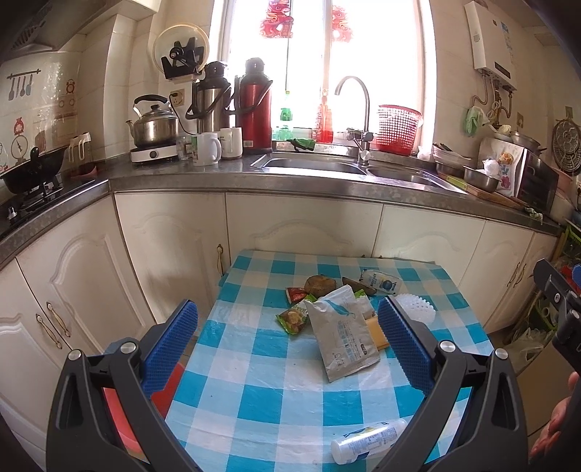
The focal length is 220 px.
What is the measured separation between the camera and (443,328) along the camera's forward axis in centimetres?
35.3

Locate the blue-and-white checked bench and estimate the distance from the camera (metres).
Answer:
(254, 396), 0.250 metres

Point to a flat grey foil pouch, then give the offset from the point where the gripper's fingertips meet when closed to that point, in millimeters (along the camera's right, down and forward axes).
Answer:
(341, 334), offset (86, 118, 190)

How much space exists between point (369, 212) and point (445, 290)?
0.30m

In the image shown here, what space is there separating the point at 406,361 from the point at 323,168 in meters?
0.86

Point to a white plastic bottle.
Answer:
(369, 441)

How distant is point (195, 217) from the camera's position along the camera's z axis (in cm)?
58.3

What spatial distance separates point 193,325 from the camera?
0.11 metres

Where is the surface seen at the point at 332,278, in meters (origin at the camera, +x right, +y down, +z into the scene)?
(0.100, 0.091, 0.482)

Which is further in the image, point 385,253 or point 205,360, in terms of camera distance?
point 385,253

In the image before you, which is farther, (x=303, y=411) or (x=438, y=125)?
(x=438, y=125)

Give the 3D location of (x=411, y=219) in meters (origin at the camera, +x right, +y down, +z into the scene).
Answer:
(0.339, -0.048, 0.540)

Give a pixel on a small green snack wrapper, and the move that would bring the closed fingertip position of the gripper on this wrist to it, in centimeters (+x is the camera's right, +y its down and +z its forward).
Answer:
[292,320], offset (1.0, 10.9, 24.0)

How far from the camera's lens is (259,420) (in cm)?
21.5

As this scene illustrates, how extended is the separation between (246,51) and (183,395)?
4.499 ft

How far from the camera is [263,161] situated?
73.3 centimetres

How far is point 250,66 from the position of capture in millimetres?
679

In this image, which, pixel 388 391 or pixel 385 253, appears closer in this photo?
pixel 388 391

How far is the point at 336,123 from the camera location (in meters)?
0.98

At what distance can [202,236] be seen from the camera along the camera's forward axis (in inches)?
23.98

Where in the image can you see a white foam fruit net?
(418, 309)

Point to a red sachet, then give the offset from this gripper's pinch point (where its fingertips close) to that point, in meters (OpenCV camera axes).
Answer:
(296, 293), offset (0.019, 0.077, 0.305)

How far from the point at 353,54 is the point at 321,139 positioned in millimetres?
541
